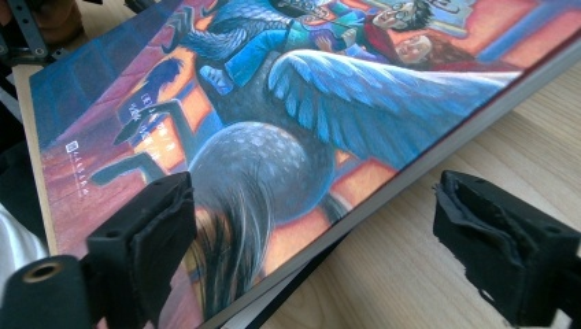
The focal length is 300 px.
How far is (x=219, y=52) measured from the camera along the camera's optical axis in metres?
0.138

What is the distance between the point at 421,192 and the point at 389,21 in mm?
91

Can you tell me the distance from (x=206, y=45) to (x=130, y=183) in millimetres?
78

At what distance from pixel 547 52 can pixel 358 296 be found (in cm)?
12.3

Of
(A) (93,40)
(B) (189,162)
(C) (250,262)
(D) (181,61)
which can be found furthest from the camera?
(A) (93,40)

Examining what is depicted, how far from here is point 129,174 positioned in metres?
0.110

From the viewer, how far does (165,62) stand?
0.474 ft

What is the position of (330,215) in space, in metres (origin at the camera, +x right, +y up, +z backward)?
(0.012, -0.015, -0.090)

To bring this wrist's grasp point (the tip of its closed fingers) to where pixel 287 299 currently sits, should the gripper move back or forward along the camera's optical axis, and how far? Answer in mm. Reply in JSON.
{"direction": "forward", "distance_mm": 38}

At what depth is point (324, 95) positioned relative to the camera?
0.111 meters

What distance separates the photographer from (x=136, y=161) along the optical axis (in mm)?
118

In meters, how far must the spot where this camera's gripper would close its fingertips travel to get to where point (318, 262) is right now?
0.063

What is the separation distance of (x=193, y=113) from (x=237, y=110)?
20mm

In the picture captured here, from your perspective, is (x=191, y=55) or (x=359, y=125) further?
(x=191, y=55)

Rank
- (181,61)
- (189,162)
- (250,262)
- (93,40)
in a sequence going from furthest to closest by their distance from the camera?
(93,40) > (181,61) > (189,162) > (250,262)

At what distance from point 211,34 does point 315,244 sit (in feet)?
0.374

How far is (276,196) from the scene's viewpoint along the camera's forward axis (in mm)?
97

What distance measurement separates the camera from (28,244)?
0.737 feet

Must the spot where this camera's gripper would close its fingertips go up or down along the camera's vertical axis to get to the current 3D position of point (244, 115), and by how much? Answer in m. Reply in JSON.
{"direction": "up", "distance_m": 0.025}

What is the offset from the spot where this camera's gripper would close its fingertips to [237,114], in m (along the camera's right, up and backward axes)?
(-0.029, 0.026, -0.005)

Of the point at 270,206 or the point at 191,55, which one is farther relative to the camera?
the point at 191,55

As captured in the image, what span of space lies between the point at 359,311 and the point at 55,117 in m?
0.172

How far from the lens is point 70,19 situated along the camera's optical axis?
0.915 ft

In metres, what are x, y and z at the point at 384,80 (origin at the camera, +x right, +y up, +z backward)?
(0.034, 0.030, -0.107)

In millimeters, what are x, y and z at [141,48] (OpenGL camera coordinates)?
(-77, 60, -154)

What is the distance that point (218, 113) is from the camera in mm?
120

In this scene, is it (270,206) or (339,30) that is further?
(339,30)
